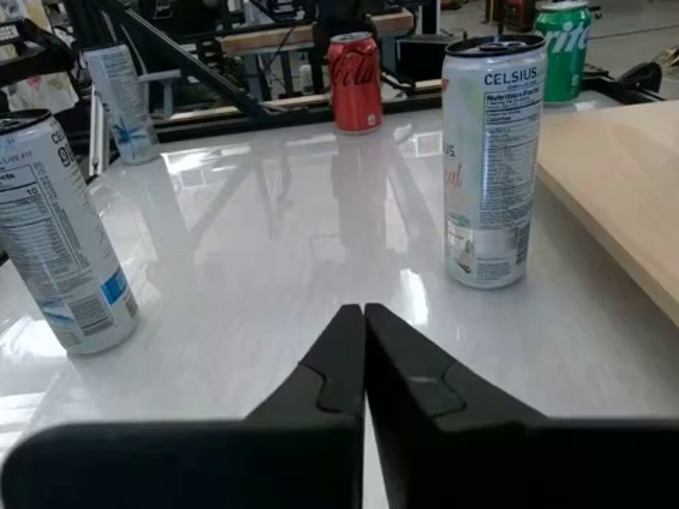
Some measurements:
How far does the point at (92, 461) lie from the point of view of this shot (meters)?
about 0.034 m
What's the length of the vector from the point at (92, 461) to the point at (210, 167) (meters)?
about 0.600 m
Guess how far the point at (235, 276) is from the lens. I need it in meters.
about 0.374 m
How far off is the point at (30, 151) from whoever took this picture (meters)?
about 0.240 m
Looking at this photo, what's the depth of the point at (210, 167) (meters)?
about 0.599 m
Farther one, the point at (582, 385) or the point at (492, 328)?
the point at (492, 328)
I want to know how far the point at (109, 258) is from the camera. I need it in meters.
about 0.298 m
